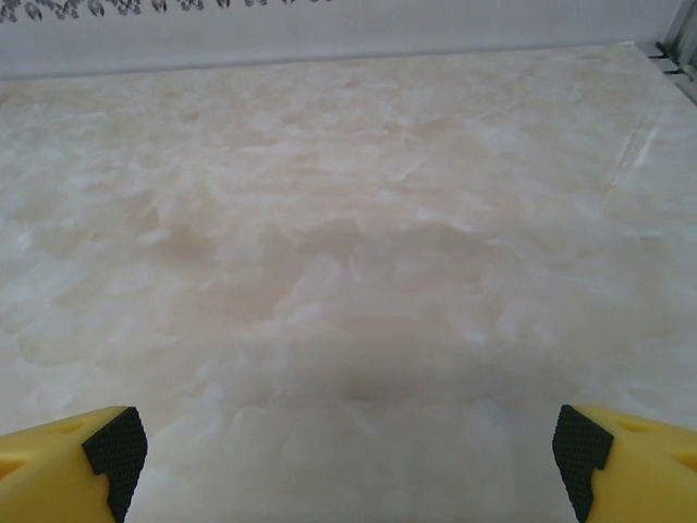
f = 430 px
Prompt: Distance from pixel (498, 488) to pixel (527, 193)? Give it in centimeters. Tell me briefly.
Response: It comes to 16.8 centimeters.

Prompt: Find the distance between pixel (186, 182) and the camera. Give it in centimeters. Tell me briefly.
Response: Its depth is about 27.8 centimeters.

Prompt: please estimate depth for pixel (355, 216)
Give it in centimeters. Tell me briefly.
Response: Its depth is about 24.8 centimeters.

Prompt: Where along the depth axis is pixel (32, 74), counting from the camera? Give it in centimeters. Tell me briefly.
Response: Roughly 40.3 centimeters from the viewpoint.

Prompt: what depth is pixel (527, 193) at
Give it in centimeters. Tell me briefly.
Response: Its depth is about 25.4 centimeters.

Prompt: Given pixel (415, 124) and pixel (498, 488), return the one closer to the camera. Tell me briefly.
Response: I'd say pixel (498, 488).

